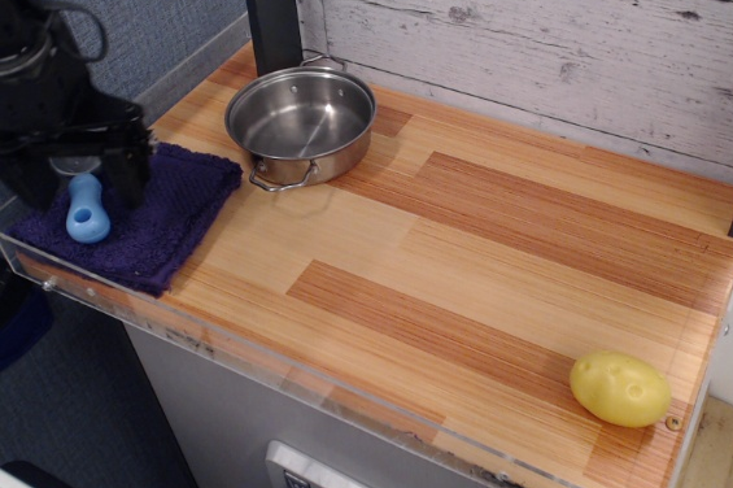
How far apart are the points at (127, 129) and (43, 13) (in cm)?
6.9
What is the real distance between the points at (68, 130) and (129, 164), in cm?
3.4
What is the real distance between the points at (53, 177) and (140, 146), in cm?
8.2
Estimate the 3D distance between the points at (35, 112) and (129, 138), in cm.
4.7
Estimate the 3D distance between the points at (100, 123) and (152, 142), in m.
0.03
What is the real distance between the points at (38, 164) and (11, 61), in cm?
9.5
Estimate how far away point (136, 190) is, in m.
0.44
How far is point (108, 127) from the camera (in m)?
0.42
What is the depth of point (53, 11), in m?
0.40
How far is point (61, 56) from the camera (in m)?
0.40
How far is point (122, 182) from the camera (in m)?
0.43
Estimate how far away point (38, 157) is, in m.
0.43
